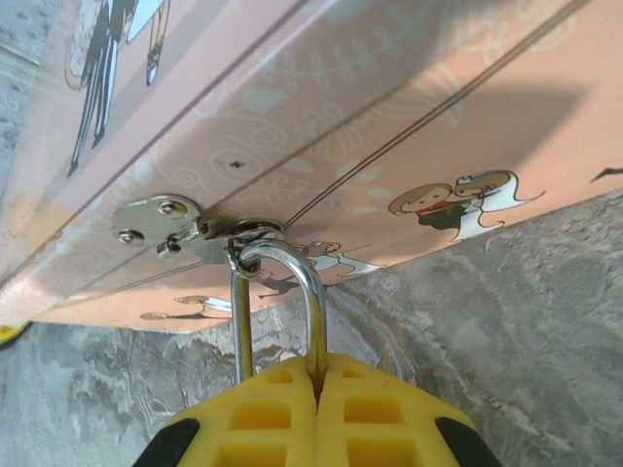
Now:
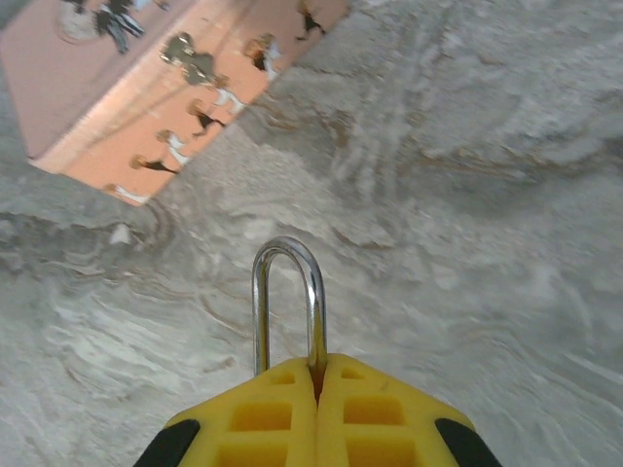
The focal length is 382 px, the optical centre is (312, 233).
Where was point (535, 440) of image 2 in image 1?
out of view
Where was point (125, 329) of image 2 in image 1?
out of view
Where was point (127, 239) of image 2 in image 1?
hidden
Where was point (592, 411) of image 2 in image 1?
out of view
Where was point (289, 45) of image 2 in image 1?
out of view
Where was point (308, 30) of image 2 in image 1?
out of view
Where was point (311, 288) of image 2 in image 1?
moved
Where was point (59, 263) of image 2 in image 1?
hidden
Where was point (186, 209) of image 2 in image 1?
[467, 330]
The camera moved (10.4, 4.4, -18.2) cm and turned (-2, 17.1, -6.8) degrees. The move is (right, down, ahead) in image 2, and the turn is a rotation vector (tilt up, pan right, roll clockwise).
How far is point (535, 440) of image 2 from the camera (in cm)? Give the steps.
In image 1: out of view, so can't triangulate
Depth ≈ 16.8 cm
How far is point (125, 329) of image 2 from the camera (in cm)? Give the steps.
In image 1: out of view, so can't triangulate
Depth ≈ 28.2 cm
